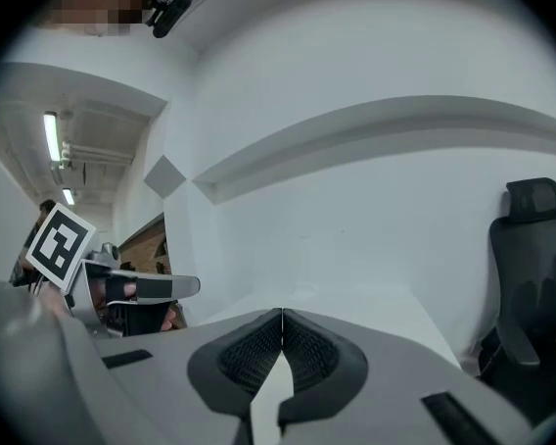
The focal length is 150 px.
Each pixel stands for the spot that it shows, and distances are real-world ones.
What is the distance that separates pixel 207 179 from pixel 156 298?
878mm

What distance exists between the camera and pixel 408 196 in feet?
1.472

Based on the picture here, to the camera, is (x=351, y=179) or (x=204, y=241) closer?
(x=351, y=179)

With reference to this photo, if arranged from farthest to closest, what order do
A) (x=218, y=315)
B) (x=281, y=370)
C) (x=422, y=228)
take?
(x=218, y=315), (x=422, y=228), (x=281, y=370)

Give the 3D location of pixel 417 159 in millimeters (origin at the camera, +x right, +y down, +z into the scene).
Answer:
(542, -263, 426)

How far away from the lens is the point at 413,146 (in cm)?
43.0

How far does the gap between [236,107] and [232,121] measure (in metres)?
0.083

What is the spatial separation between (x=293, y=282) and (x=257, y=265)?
21.7cm

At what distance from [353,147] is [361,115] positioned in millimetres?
135

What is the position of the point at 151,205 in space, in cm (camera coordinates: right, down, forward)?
(-130.1, -19.7, 128.0)

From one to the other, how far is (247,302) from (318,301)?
13.49 inches

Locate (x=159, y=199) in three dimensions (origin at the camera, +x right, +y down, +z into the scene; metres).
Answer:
(-1.093, -0.228, 1.173)

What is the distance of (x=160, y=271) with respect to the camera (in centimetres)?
134.2

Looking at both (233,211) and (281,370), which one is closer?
(281,370)

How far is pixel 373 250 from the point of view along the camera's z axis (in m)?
0.513

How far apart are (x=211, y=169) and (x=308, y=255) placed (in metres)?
0.666

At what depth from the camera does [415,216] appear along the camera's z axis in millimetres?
435

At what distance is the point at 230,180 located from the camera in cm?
87.3

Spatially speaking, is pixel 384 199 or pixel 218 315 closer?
pixel 384 199

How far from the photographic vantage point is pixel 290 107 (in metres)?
0.521

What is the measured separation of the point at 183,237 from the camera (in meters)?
0.819

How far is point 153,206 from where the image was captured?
4.106ft

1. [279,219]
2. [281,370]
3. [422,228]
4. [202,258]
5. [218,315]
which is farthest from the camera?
[202,258]
